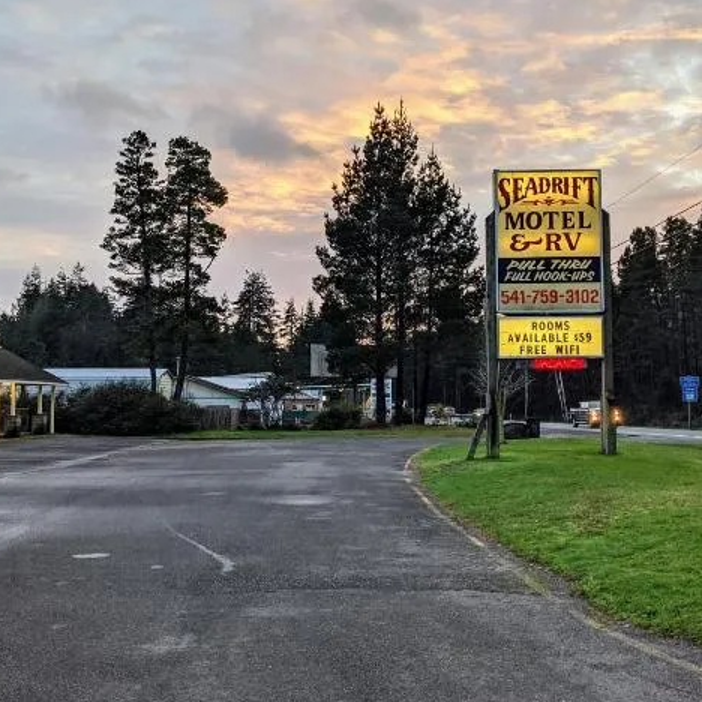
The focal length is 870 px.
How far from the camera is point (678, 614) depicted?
22.7ft

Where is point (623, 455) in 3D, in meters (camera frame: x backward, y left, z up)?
(-20.39, -6.26, -2.40)

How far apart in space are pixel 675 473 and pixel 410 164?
47779 mm

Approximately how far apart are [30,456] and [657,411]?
64.4 meters

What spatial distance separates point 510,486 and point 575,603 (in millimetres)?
7747

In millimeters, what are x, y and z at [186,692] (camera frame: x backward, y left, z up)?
(-5023, 952, -1978)

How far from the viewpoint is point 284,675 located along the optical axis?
5359mm

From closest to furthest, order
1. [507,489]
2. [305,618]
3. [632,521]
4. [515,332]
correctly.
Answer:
1. [305,618]
2. [632,521]
3. [507,489]
4. [515,332]

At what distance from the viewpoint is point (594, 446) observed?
80.9 ft

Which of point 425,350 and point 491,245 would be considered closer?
point 491,245

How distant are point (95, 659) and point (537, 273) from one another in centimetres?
1771

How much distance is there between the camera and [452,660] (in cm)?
573

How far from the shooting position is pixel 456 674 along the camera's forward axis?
5.44 metres

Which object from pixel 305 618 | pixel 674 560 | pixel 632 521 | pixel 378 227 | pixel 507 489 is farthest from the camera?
pixel 378 227

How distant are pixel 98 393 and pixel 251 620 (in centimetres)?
4596

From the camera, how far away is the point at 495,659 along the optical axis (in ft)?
19.0

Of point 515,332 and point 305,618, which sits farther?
point 515,332

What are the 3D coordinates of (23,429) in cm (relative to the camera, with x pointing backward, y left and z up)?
(-4569, 1741, -418)

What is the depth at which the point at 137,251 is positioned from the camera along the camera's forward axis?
6055cm

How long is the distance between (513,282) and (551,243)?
133 cm

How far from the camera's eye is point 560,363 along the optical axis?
21726 millimetres

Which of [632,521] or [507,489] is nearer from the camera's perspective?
[632,521]

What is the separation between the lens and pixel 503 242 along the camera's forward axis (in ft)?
71.0
